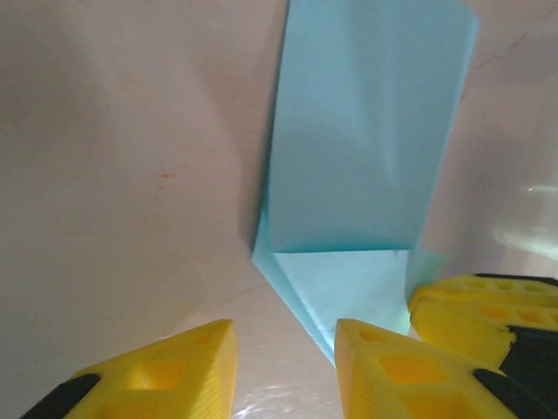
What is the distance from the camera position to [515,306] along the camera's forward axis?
0.138m

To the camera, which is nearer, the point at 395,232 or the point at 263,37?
the point at 263,37

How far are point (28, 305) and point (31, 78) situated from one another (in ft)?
0.149

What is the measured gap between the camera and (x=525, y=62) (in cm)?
19.1

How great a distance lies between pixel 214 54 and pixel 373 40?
0.058m

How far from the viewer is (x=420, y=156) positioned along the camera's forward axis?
149 millimetres

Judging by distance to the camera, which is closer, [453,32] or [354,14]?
[354,14]

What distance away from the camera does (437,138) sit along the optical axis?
0.503 feet

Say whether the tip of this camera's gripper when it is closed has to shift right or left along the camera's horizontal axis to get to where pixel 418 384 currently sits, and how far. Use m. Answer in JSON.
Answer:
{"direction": "right", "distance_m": 0.023}

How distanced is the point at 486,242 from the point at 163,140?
0.230 metres

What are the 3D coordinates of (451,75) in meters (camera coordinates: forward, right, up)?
(0.146, 0.074, 0.057)

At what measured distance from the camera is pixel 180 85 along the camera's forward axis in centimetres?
7.8

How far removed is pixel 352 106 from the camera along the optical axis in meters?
0.113

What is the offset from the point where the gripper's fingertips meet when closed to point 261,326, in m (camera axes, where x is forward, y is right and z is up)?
(0.023, -0.008, -0.005)

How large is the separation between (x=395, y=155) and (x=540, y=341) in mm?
80

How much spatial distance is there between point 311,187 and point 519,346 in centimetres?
8.8

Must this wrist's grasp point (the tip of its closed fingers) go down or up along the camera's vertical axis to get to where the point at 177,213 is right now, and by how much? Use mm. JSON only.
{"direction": "up", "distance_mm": 34}

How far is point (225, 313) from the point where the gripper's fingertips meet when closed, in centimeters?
2.2

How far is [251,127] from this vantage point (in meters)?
0.093

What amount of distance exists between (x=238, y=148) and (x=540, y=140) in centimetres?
25.2

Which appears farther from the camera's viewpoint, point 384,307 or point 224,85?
point 384,307

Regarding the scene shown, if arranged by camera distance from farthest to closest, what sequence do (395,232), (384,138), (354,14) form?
1. (395,232)
2. (384,138)
3. (354,14)

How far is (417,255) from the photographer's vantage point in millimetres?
170

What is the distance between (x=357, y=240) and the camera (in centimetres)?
13.7

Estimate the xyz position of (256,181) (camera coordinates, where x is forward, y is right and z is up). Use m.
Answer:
(0.099, -0.007, 0.008)

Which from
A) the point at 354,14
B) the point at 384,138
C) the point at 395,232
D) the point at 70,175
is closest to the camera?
the point at 70,175

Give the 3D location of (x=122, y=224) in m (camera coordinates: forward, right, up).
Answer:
(0.078, -0.036, -0.004)
